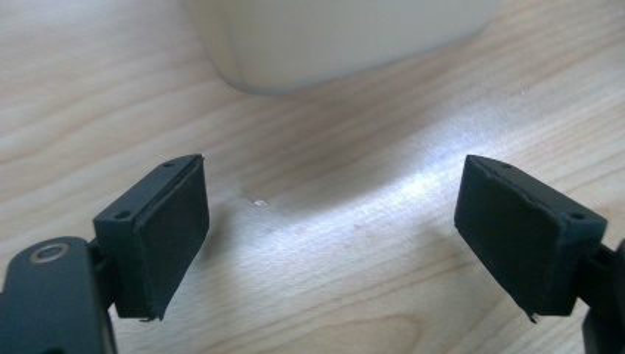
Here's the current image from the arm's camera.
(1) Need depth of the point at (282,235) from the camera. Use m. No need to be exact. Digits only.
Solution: 0.11
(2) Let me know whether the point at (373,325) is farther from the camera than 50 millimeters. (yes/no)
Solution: yes
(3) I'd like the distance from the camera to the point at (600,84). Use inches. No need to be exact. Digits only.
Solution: 6
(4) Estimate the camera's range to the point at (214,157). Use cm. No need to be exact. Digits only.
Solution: 12
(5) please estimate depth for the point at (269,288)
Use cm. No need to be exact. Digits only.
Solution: 10
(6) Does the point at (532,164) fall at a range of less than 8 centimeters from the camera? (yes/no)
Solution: no
